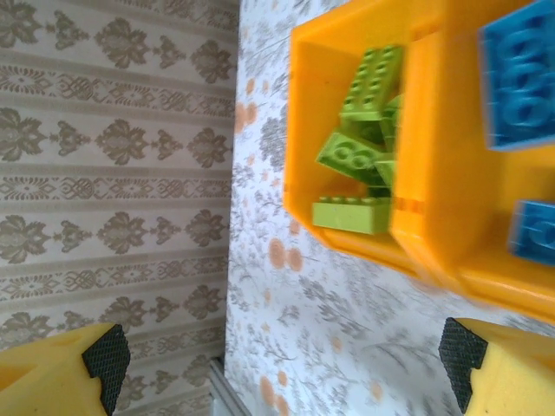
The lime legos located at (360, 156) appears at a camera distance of 26.1 cm.
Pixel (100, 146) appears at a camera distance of 49.7 cm.
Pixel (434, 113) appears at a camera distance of 16.5 cm.
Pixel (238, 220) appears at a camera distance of 53.2 cm.
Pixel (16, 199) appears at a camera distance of 45.4 cm.
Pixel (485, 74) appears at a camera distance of 17.1 cm.
